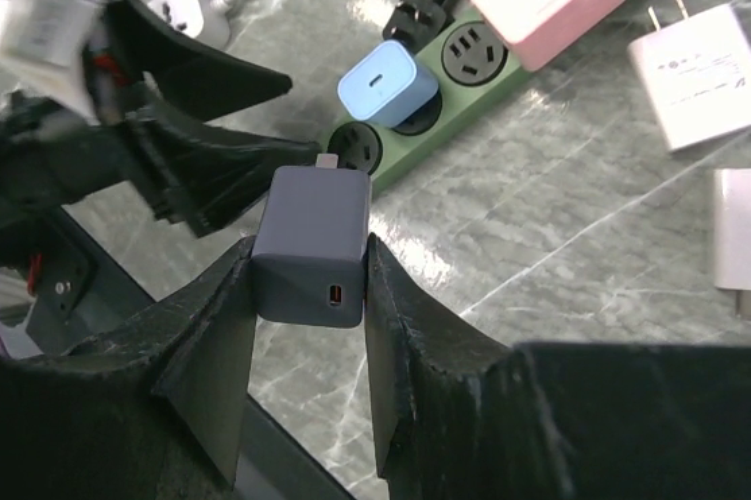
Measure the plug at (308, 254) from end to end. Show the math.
Real size ≈ 4.2 cm
Endpoints: (305, 324), (313, 166)
Size in pixels = √((313 − 305)² + (324 − 166)²) = 158 px
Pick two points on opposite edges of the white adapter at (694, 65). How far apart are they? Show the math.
Real size ≈ 5.8 cm
Endpoints: (678, 22), (722, 135)
Size in pixels = √((722 − 678)² + (135 − 22)²) = 121 px
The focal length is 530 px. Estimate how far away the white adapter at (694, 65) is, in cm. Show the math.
Distance from the camera = focal length × real size / size in pixels = 530 × 5.8 / 121 = 25.4 cm
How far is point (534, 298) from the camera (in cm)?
30.5
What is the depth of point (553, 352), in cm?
3.4
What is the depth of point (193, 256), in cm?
42.7
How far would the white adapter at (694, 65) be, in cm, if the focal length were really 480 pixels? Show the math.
Distance from the camera = focal length × real size / size in pixels = 480 × 5.8 / 121 = 23.0 cm
